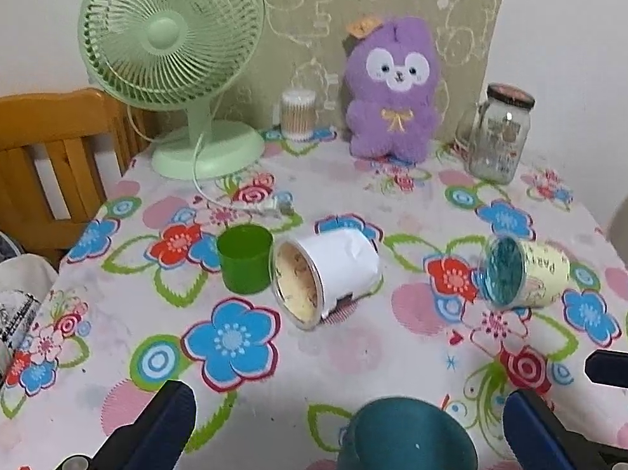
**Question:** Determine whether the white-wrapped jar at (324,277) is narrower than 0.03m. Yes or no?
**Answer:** no

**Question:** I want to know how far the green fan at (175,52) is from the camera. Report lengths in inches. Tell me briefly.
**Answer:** The green fan at (175,52) lies at roughly 13.0in from the camera.

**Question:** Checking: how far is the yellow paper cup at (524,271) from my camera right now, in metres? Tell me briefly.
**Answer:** The distance between the lens and the yellow paper cup at (524,271) is 0.318m.

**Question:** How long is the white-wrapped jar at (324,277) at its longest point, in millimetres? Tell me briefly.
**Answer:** Taking its longest dimension, the white-wrapped jar at (324,277) measures about 96mm.

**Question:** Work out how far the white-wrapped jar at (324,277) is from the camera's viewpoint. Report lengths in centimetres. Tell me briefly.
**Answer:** The estimated depth of the white-wrapped jar at (324,277) from the camera is 29.0cm.

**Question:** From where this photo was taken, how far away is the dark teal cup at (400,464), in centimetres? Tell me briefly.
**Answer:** The distance from the camera to the dark teal cup at (400,464) is 14.9cm.

